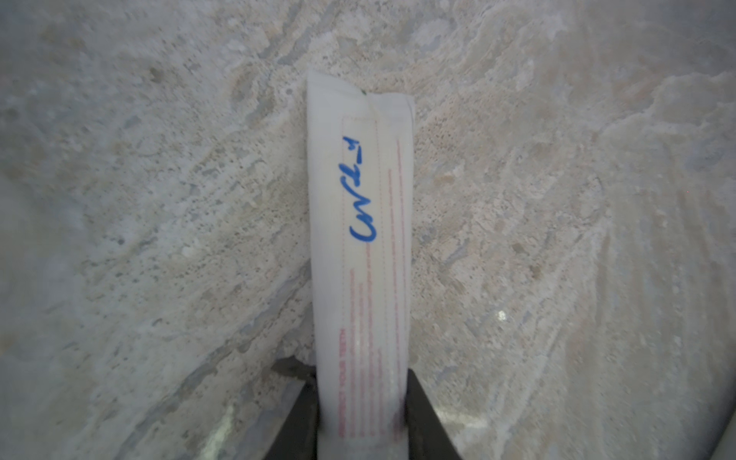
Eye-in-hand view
> If you measured straight from the white plastic toothpaste tube at pixel column 358, row 259 to the tabletop at pixel column 159, row 199 with a ruler, what would you get? Reply in plain English.
About 7.6 centimeters, straight-line.
> If you measured straight from the point at column 175, row 369 to the point at column 161, row 46 with a ruler, what would you get? Reply in plain English.
About 11.5 centimeters, straight-line.
> If you measured straight from the point at column 552, row 125 to the point at column 373, row 308 with a ruler, what would you get? Reply in plain English.
About 13.6 centimeters, straight-line.
> If you measured straight from the point at column 603, row 190 to the point at column 196, row 227 with a ruler, what would you get? Reply in plain English.
About 19.6 centimeters, straight-line.
> What's the distance to the point at column 603, row 190 from the camera position? Reply in plain English.
About 13.8 centimeters.
> what is distance of the point at column 341, row 257 to the camera
Reply in plain English.
The depth is 8.5 centimeters.
